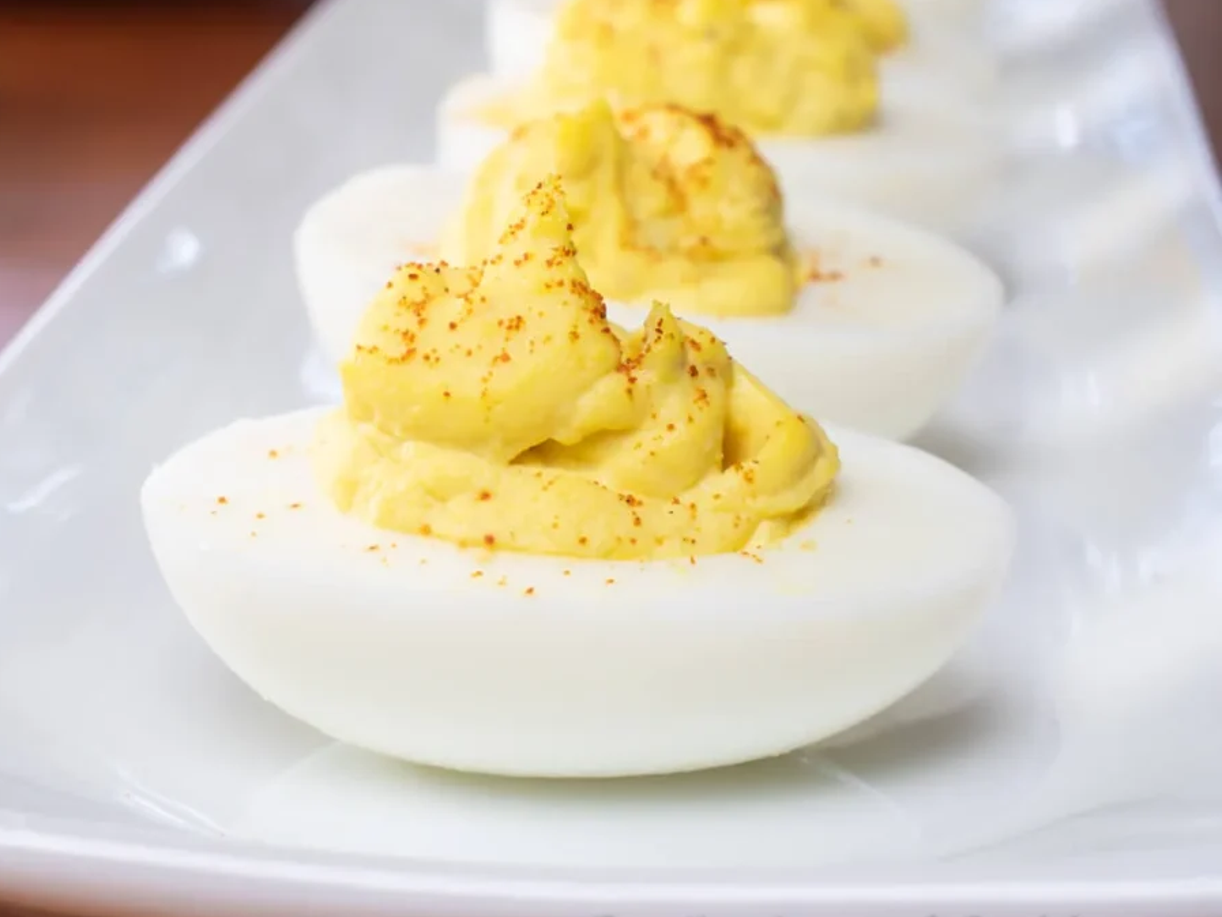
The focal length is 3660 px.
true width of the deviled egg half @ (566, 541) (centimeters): 3.6
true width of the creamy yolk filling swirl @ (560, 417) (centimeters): 3.1
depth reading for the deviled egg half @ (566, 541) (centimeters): 22.5
